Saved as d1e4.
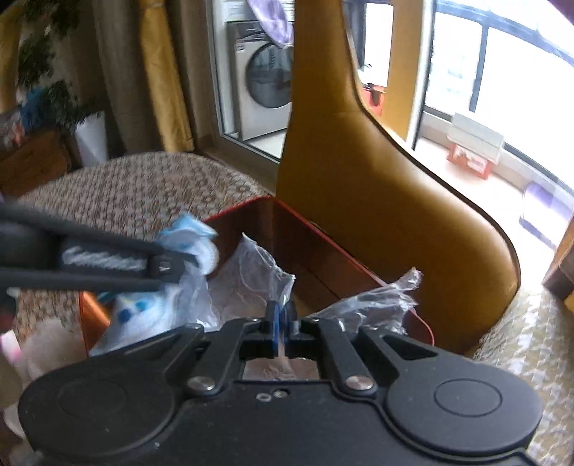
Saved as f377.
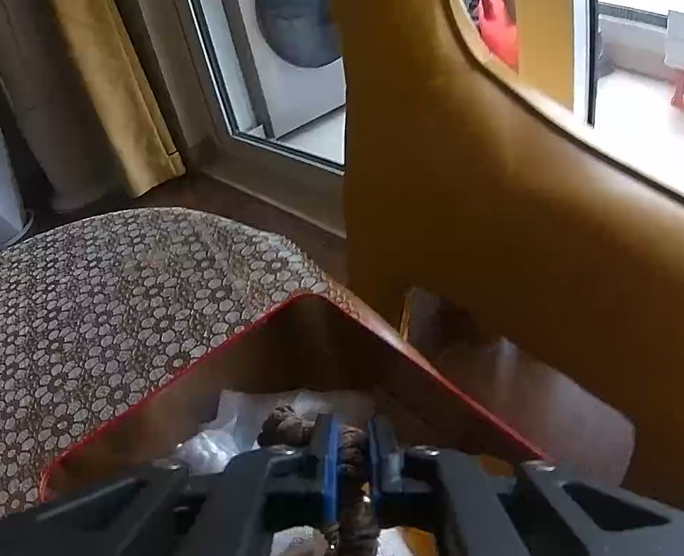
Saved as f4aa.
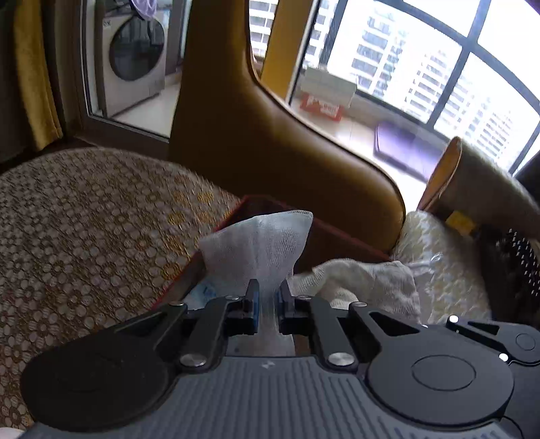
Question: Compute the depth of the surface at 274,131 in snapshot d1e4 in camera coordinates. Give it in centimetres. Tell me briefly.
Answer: Approximately 169.3 cm.

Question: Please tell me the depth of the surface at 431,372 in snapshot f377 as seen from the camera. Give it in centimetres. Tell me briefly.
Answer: Close to 21.4 cm.

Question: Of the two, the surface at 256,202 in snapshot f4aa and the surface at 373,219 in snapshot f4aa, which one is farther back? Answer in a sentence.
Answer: The more distant is the surface at 373,219 in snapshot f4aa.

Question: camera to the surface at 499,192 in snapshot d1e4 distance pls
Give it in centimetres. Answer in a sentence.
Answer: The depth is 126.6 cm.

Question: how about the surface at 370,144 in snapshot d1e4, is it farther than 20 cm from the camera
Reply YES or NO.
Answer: YES

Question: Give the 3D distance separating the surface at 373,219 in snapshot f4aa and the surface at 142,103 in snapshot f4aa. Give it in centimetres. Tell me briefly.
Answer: Around 164.7 cm.

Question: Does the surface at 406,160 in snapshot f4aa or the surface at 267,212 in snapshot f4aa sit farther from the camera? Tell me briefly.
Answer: The surface at 406,160 in snapshot f4aa.

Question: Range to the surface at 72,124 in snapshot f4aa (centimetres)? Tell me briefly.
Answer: Maybe 99.7 cm.

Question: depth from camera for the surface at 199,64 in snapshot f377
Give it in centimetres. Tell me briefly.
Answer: Roughly 137.2 cm from the viewpoint.

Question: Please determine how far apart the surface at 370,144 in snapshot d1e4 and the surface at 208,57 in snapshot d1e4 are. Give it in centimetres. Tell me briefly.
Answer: ~112.9 cm

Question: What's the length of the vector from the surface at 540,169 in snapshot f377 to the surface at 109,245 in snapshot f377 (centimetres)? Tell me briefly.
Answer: Close to 41.9 cm.

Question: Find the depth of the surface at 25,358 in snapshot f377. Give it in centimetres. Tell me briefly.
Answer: Depth: 37.1 cm.

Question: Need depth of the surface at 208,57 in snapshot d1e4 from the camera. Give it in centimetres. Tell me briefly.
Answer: Somewhere near 108.3 cm.

